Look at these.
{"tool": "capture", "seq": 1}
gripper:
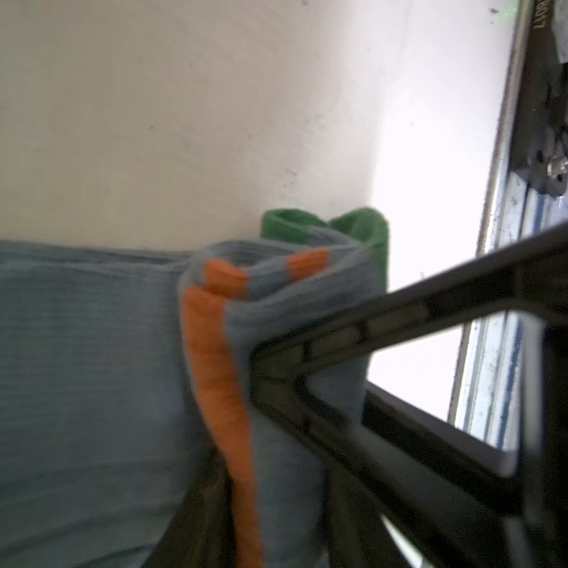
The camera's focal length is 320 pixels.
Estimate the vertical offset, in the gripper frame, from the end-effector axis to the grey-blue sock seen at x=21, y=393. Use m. 0.033m up
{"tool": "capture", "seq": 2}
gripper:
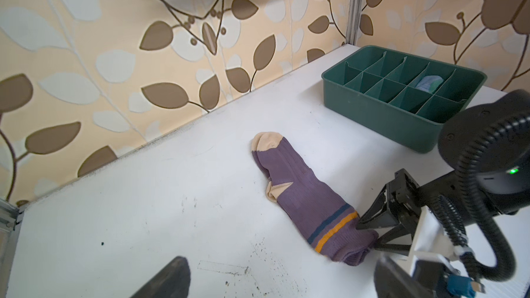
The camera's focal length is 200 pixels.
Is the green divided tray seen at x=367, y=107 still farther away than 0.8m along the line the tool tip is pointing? No
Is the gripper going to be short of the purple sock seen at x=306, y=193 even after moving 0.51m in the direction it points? No
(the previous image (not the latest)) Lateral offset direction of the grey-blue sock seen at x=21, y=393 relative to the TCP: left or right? Left
